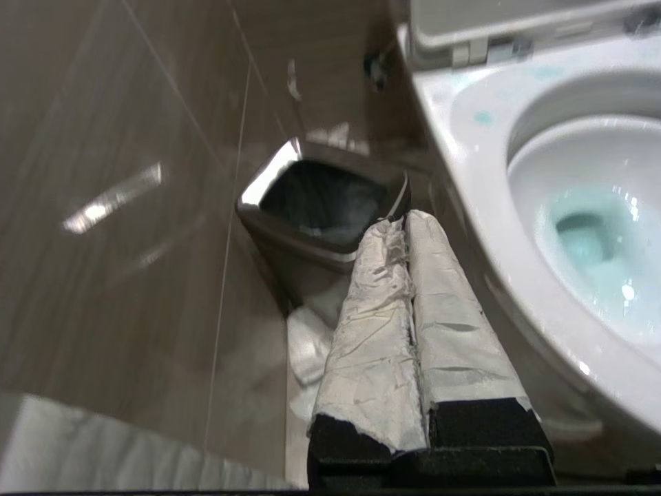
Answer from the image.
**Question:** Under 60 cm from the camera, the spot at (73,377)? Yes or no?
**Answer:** Yes.

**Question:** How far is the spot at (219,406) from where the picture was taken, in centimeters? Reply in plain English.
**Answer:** Along the camera's viewing axis, the spot at (219,406) is 54 cm out.

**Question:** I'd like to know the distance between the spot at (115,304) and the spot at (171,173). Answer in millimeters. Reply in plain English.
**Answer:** The spot at (115,304) and the spot at (171,173) are 186 mm apart.

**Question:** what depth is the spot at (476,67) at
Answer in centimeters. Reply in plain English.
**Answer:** Measured from the camera, the spot at (476,67) is 51 cm away.

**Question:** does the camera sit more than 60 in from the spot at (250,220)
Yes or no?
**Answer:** No.

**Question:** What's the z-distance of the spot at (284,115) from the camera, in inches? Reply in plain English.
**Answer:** From the lens, the spot at (284,115) is about 40 in away.

